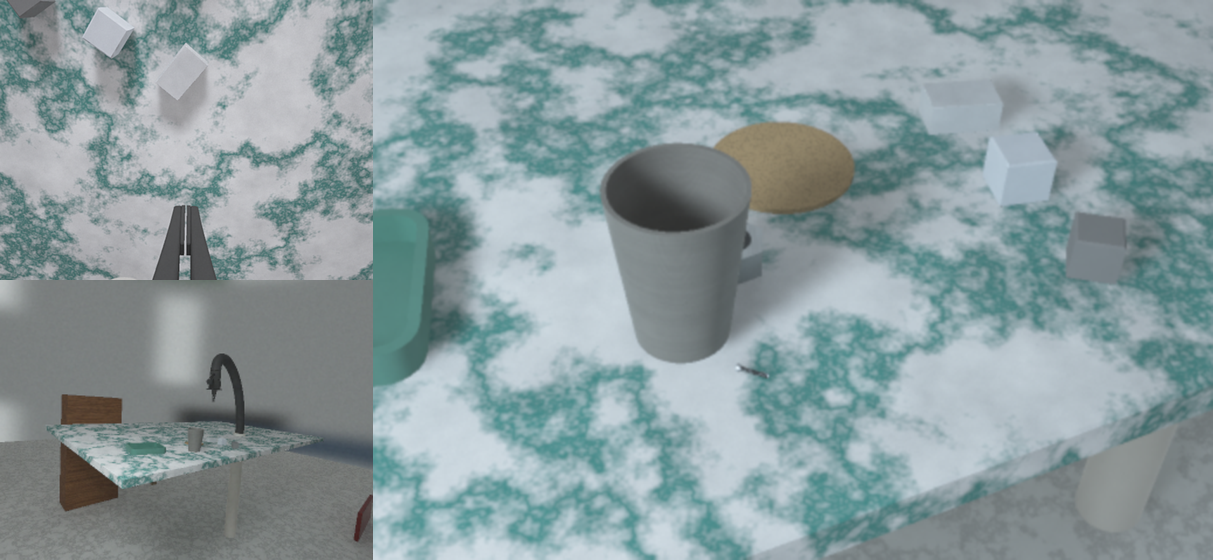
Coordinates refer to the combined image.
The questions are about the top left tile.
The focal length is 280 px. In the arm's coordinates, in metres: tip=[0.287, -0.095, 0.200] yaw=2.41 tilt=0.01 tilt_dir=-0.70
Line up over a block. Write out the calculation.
Block: at (182, 72)
Spot straight below the gripper: (190, 83)
Offset right in the image ~ -0.009 m
Offset up in the image ~ 0.012 m
Image right, in the arm's axes = (cos(yaw), sin(yaw)) = (cos(2.41), sin(2.41)) = (-0.744, 0.668)
Image up, in the arm's axes = (-sin(yaw), cos(yaw)) = (-0.668, -0.744)
Move = offset right * image right + offset up * image up = -0.009 * (-0.744, 0.668) + 0.012 * (-0.668, -0.744) = (-0.001, -0.015) m
New position = tip + move = (0.287, -0.095) + (-0.001, -0.015) = (0.286, -0.110) m
Length of the move = sqrt((-0.001)**2 + (-0.015)**2) = 0.015 m
Lined up before moving (within 0.02 m)? 0.015 < 0.02, so yes
